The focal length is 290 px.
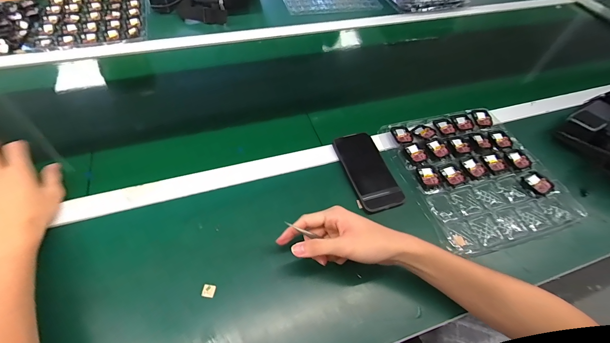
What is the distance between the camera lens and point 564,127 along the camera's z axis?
0.581 meters

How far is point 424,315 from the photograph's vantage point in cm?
40.0

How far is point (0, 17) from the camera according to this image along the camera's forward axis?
69.4 centimetres

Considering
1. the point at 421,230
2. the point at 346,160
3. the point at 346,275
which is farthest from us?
the point at 346,160

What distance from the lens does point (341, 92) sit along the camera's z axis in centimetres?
206.8

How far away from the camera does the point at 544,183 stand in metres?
0.513

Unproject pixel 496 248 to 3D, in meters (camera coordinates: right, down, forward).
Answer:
(0.305, 0.122, 0.463)

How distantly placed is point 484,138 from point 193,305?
1.975 ft

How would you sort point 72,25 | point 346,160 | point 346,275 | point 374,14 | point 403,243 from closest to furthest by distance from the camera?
point 403,243, point 346,275, point 346,160, point 72,25, point 374,14

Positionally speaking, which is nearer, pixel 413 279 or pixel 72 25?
pixel 413 279

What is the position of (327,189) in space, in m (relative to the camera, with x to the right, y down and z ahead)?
(0.040, 0.032, 0.510)

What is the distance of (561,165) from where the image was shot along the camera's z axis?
1.956ft

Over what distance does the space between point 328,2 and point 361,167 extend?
682mm

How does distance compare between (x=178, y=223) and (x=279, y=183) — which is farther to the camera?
(x=279, y=183)

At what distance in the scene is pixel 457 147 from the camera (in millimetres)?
566

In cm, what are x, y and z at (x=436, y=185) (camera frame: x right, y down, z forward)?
(23.3, 2.4, 51.5)

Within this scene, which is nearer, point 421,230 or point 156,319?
point 156,319

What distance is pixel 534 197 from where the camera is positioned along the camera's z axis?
510 millimetres

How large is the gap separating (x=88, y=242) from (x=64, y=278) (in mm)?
52

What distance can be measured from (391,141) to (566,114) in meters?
0.365

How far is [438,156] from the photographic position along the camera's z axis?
55.0 cm

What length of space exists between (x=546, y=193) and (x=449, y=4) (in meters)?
0.735

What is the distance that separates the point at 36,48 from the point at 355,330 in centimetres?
90.9
